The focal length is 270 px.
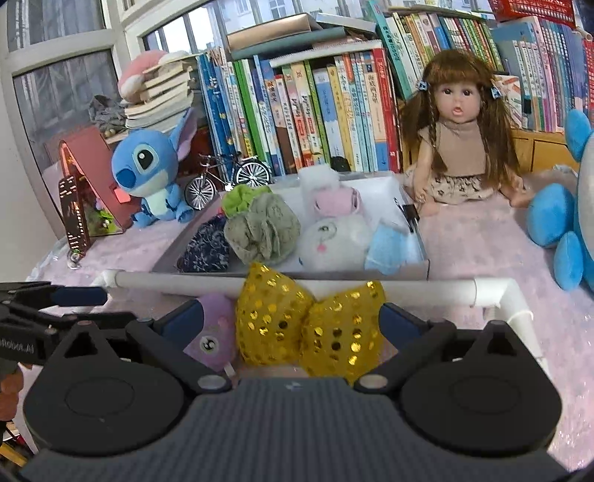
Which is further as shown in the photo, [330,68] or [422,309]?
[330,68]

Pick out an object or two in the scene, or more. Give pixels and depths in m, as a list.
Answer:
- gold sequined bow [310, 327]: 0.171 m
- white tray [374, 187]: 0.412 m

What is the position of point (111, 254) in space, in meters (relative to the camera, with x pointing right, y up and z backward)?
(-0.335, -0.034, -0.432)

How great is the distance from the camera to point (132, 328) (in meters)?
0.076

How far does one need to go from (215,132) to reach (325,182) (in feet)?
0.946

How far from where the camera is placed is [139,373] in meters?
0.053

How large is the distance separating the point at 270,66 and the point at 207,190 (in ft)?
0.874

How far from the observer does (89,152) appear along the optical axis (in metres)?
0.456

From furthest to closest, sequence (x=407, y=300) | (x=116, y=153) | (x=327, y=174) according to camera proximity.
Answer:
(x=116, y=153) → (x=327, y=174) → (x=407, y=300)

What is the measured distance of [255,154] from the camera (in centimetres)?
54.2

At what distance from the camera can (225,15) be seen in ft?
2.007

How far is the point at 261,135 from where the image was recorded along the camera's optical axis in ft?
1.692

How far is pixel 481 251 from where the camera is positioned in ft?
0.842

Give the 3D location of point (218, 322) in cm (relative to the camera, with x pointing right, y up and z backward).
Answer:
(-6.0, -7.0, -21.0)

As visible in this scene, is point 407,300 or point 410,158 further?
point 410,158

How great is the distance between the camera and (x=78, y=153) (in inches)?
16.86

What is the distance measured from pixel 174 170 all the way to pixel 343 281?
0.381m

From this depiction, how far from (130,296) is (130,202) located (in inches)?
11.97
